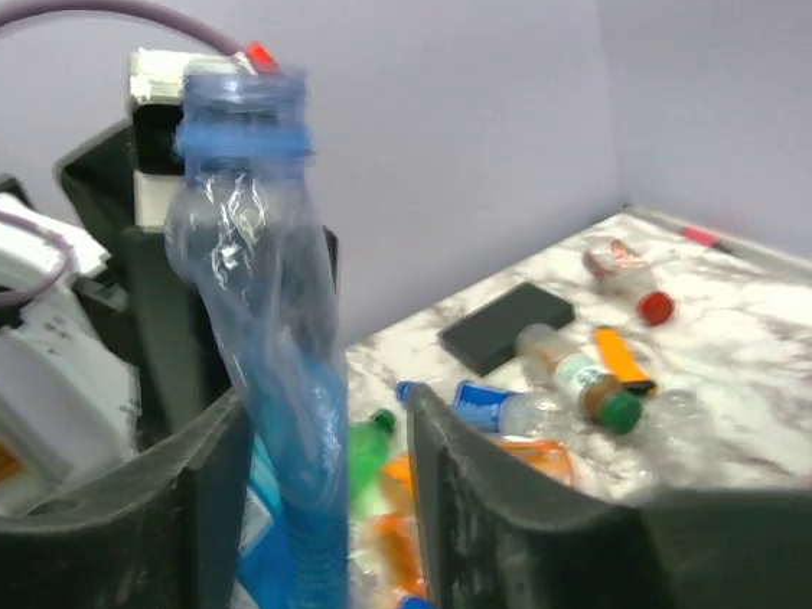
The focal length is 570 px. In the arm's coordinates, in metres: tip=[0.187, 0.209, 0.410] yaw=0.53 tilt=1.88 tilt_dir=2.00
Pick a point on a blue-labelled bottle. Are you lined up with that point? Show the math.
Blue-labelled bottle: at (243, 227)
Spot straight below the gripper: (332, 395)
Gap right in the picture: about -0.006 m
Gap up in the picture: about 0.013 m
Picture right, in the arm's axes = (cos(yaw), sin(yaw)) = (cos(0.53), sin(0.53)) = (0.863, 0.506)
Picture up, in the arm's axes = (-sin(yaw), cos(yaw)) = (-0.506, 0.863)
Move = gap right * picture right + gap up * picture up = -0.006 * (0.863, 0.506) + 0.013 * (-0.506, 0.863) = (-0.012, 0.008) m
Goal = tip + move = (0.187, 0.209) + (-0.012, 0.008) = (0.175, 0.217) m
Length of the move = sqrt((-0.012)^2 + 0.008^2) = 0.014 m
Lined up (within 0.02 m)? 0.014 < 0.02, so yes
